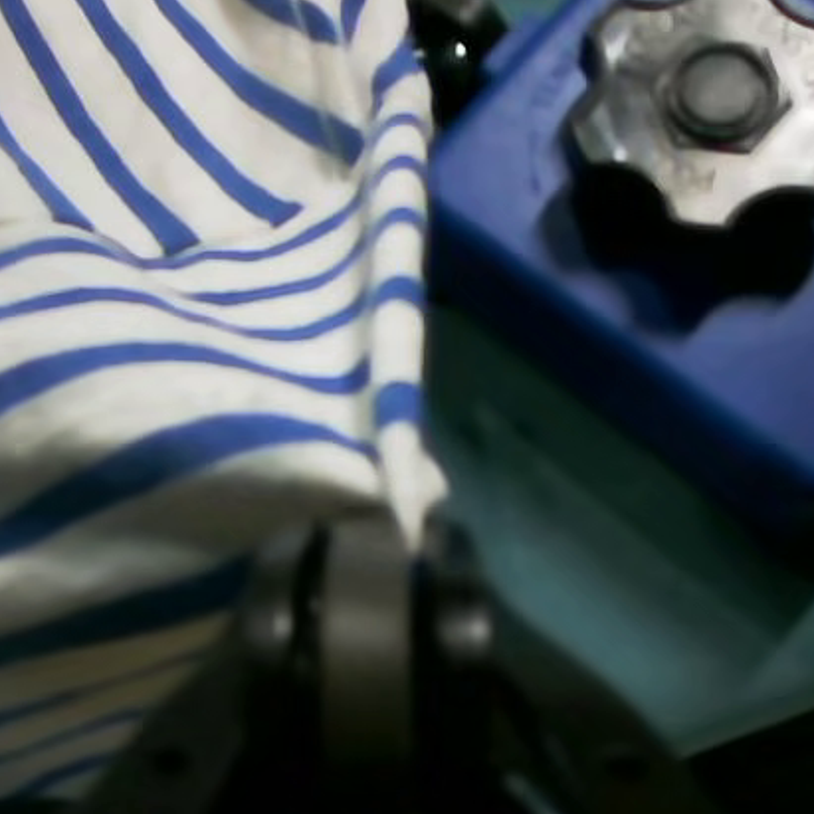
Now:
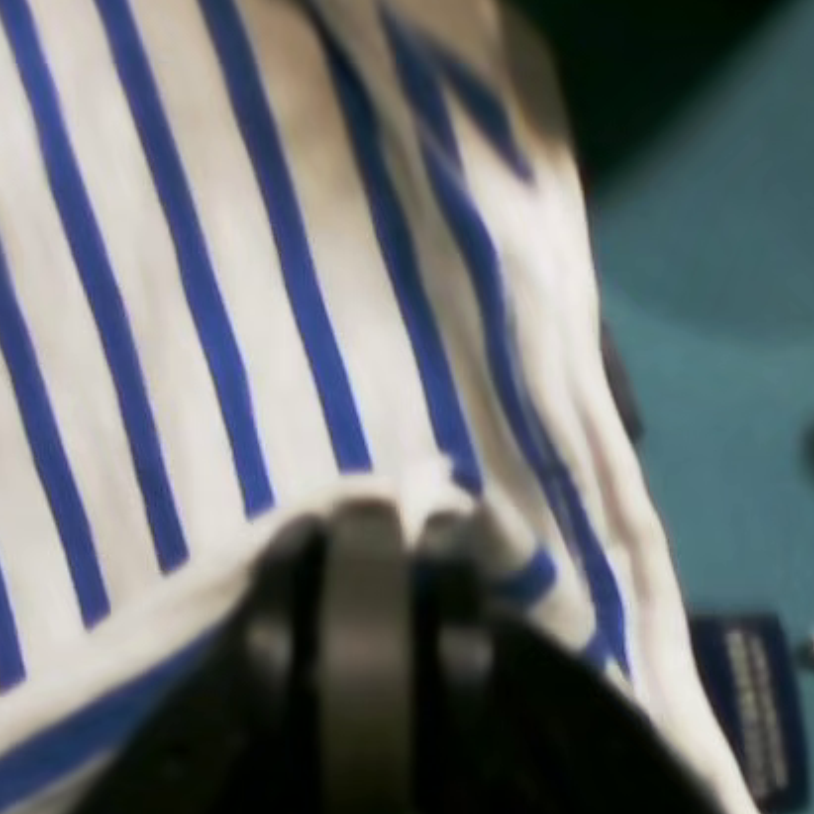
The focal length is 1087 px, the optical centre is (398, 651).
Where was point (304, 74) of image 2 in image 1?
out of view
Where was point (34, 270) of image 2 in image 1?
out of view
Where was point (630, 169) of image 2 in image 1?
out of view
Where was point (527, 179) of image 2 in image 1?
out of view
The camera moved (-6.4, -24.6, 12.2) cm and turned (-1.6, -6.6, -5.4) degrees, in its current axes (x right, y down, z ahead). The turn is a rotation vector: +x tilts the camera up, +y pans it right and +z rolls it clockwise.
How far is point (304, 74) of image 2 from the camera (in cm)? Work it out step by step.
Same point in image 1: out of view, so can't triangulate
Depth by eye ≈ 19.1 cm
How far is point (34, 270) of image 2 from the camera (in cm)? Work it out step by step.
Same point in image 1: out of view, so can't triangulate
Depth by eye ≈ 19.3 cm
